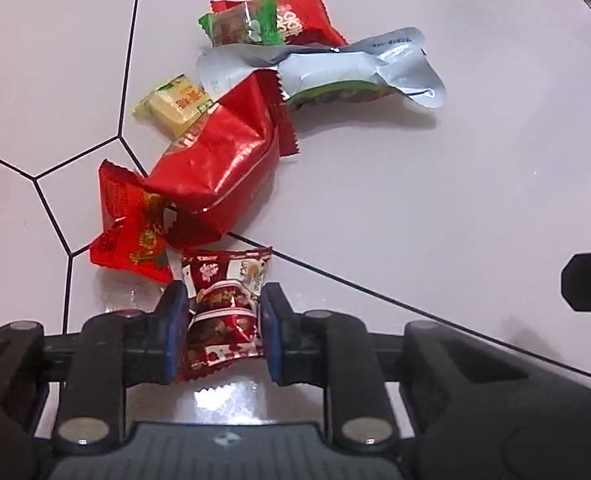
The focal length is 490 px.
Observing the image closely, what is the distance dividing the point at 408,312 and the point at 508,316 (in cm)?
4.7

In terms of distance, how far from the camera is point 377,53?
21.7cm

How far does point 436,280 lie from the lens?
0.641 feet

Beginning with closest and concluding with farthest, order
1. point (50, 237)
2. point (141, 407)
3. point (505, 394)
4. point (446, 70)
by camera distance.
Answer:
1. point (505, 394)
2. point (141, 407)
3. point (50, 237)
4. point (446, 70)

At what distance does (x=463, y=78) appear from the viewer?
0.839 feet

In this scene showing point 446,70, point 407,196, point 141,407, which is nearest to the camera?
point 141,407

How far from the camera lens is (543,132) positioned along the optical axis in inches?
9.60

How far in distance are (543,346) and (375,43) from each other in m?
0.160

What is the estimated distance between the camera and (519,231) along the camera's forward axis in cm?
21.1

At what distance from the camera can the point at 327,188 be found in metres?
0.210

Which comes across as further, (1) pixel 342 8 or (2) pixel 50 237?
(1) pixel 342 8

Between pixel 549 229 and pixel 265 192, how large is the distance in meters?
0.139

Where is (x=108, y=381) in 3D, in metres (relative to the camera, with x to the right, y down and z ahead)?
(-0.030, 0.024, 0.074)

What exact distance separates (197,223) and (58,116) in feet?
0.349

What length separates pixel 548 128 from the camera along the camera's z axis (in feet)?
0.808

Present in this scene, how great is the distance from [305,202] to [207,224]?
0.052 metres

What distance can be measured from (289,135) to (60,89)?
126 mm

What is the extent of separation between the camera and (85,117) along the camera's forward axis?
0.699ft

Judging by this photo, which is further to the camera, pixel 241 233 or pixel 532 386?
pixel 241 233

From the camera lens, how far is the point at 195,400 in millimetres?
162

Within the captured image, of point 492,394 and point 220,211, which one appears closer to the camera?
point 492,394

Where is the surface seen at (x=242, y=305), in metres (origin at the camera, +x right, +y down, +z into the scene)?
(-0.017, 0.021, 0.155)

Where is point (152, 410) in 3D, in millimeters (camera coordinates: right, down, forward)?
(-48, 61, 158)
